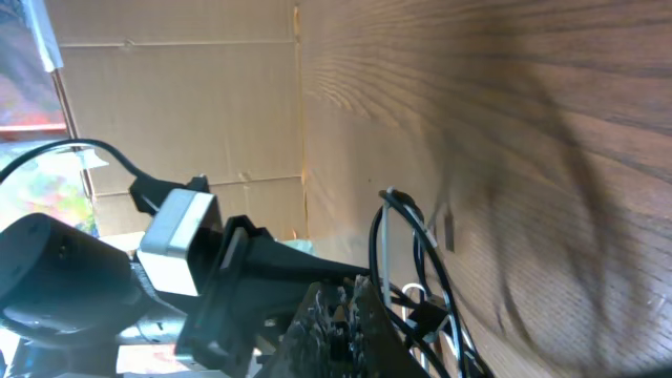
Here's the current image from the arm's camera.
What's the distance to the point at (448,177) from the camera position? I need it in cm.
The distance between the lens and the point at (448,177) is 25.2 centimetres.

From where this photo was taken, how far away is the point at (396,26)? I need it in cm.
The point at (396,26) appears at a camera distance of 31.3 centimetres.

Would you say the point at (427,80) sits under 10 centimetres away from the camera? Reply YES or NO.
NO.

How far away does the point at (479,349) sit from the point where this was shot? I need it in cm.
From where the picture was taken, the point at (479,349) is about 23.5 centimetres away.

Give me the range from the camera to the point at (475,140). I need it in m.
In this image, the depth of the point at (475,140) is roughly 0.218 metres.

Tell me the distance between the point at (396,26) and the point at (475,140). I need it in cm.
The distance of the point at (396,26) from the point at (475,140) is about 15.5 centimetres.

